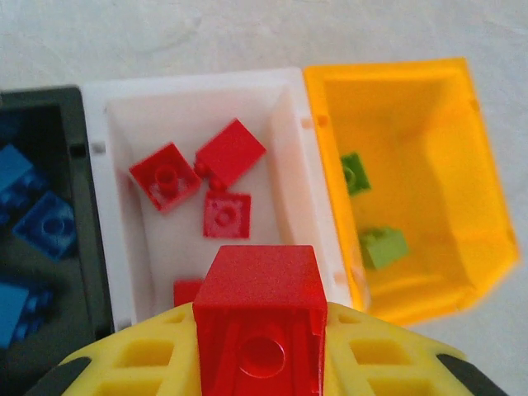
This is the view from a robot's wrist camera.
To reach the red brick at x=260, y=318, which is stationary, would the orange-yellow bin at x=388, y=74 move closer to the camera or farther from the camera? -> closer
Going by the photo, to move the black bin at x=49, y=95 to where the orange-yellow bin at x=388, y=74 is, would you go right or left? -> right
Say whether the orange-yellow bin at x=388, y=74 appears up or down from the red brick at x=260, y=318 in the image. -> up
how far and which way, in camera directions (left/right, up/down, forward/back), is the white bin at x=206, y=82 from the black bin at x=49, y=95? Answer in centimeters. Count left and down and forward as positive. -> (-7.5, -1.2, 1.9)
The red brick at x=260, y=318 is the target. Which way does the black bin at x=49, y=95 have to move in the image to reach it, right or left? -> right
